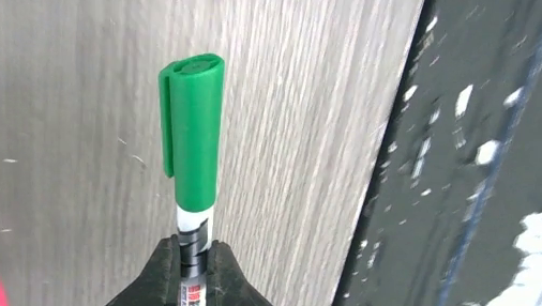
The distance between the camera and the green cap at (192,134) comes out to 0.108 m.
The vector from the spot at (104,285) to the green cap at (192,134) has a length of 0.148 m.
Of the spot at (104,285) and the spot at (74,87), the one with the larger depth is the spot at (104,285).
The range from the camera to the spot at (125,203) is 0.210 m.
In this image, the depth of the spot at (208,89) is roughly 0.104 m.
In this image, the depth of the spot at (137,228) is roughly 0.216 m.
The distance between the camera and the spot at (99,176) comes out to 0.203 m.
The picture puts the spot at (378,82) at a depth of 0.229 m.
